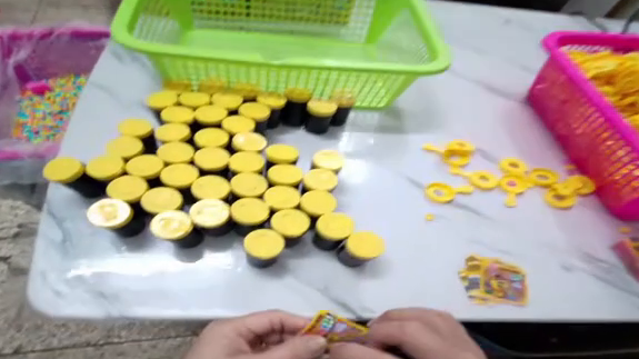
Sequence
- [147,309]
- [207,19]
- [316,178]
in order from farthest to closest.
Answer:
[207,19], [316,178], [147,309]

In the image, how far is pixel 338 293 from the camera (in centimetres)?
28.2

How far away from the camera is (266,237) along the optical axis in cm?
26.5

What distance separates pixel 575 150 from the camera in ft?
1.51

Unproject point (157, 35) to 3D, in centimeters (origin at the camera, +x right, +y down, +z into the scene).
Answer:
(-22.7, -25.6, 51.8)

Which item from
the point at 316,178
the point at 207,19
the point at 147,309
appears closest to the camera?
the point at 147,309

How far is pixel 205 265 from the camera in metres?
0.28

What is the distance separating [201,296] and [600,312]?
0.36 meters

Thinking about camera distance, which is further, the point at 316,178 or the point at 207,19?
the point at 207,19

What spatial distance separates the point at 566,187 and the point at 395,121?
21.8cm

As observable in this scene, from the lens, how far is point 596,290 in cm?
33.7

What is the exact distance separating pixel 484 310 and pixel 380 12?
52.9cm

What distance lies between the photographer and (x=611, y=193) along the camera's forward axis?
1.376 feet

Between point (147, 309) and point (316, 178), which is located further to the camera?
point (316, 178)

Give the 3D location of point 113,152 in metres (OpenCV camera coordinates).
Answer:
(-0.182, -0.030, 0.301)

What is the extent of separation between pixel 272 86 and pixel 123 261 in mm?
292

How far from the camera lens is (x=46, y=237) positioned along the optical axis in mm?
275

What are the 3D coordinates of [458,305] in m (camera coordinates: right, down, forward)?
(0.121, 0.148, 0.294)

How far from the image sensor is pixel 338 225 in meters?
0.29

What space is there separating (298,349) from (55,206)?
0.28 metres

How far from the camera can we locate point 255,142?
1.113 ft

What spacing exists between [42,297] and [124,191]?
0.13 m
